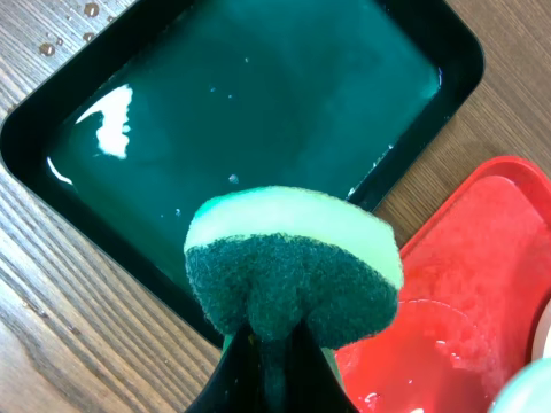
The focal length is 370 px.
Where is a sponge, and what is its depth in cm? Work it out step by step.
Position in the image: (294, 262)
Endpoints: (199, 302), (392, 229)
Apparent size = √((392 - 199)² + (302 - 229)²) = 206 px
Physical size ≈ 4.8 cm
Depth = focal length · physical size / apparent size = 370 · 4.8 / 206 = 8.6 cm
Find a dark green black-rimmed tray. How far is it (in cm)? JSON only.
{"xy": [425, 17], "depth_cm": 26.7}
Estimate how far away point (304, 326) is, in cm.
8.7
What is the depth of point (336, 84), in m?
0.273
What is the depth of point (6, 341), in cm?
22.3
